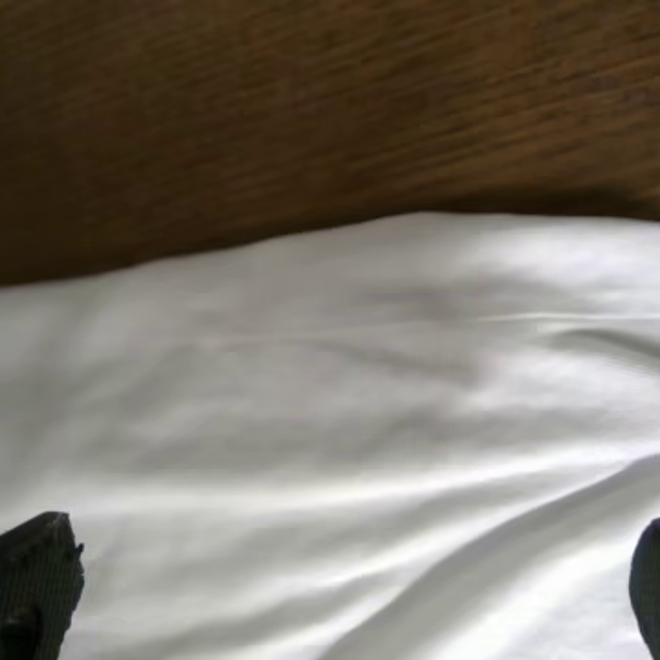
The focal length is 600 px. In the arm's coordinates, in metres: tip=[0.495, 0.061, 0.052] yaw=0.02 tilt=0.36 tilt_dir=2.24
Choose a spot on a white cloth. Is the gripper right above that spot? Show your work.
White cloth: at (363, 428)
Where the gripper would land: (405, 437)
Error right in the image ≈ -0.011 m
Error up in the image ≈ 0.001 m
Image right, in the arm's axes = (cos(yaw), sin(yaw)) = (cos(0.02), sin(0.02)) = (1.000, 0.020)
Image up, in the arm's axes = (-sin(yaw), cos(yaw)) = (-0.020, 1.000)
Move = error right × image right + error up × image up = -0.011 × (1.000, 0.020) + 0.001 × (-0.020, 1.000) = (-0.011, 0.001) m
Target = tip + move = (0.495, 0.061) + (-0.011, 0.001) = (0.484, 0.062) m
Length of the move = √((-0.011)² + 0.001²) = 0.011 m
Lined up (within 0.02 m)? 0.011 < 0.02, so yes
